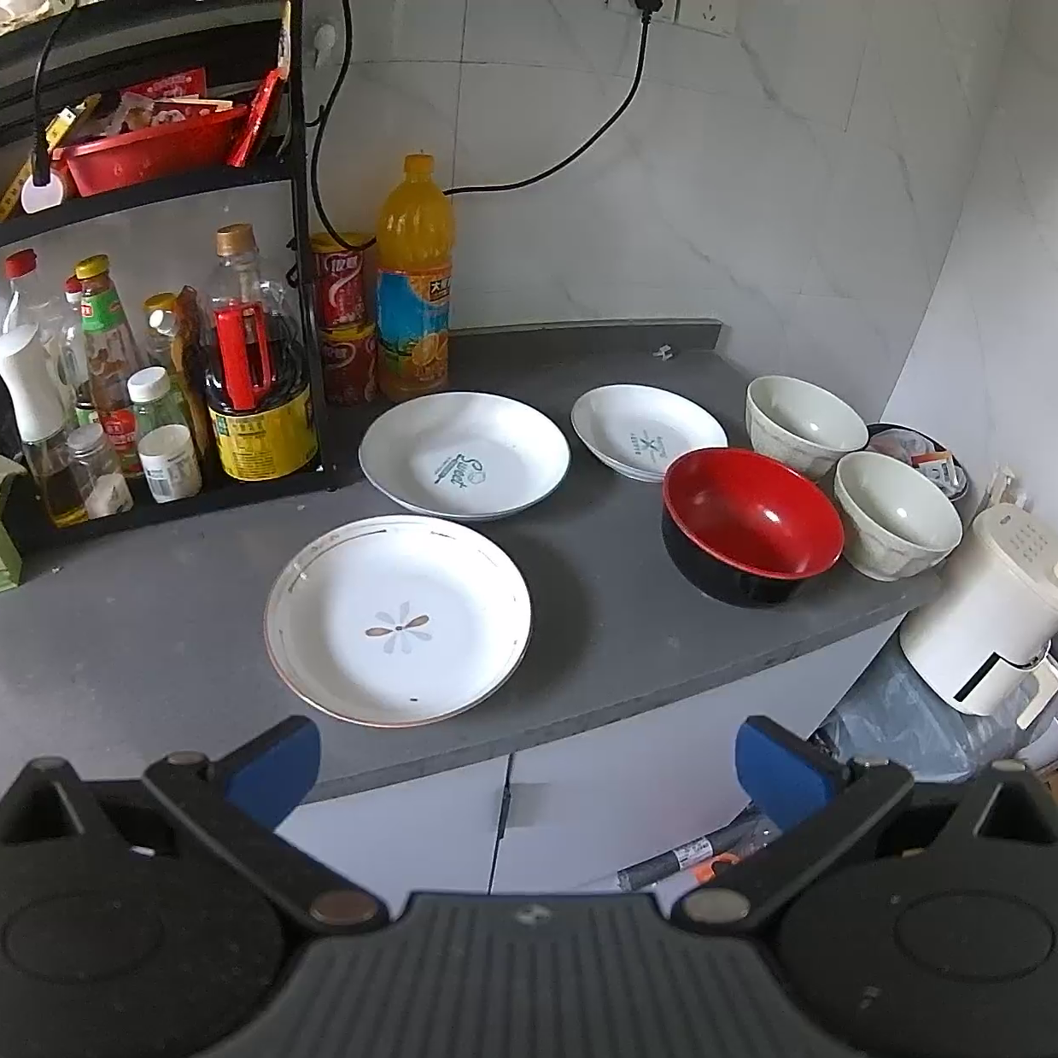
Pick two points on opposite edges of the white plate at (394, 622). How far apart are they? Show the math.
Physical size: about 20.4 cm
Opposite edges: (265, 621), (530, 621)
Size in the image = 530 - 265 = 265 px
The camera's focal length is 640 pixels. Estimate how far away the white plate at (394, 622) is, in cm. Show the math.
Depth = focal length * physical size / size in the image = 640 * 20.4 / 265 = 49.3 cm
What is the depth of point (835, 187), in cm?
77.8
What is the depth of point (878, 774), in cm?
8.4
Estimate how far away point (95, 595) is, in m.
0.481
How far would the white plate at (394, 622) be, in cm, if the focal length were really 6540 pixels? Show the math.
Depth = focal length * physical size / size in the image = 6540 * 20.4 / 265 = 503.5 cm
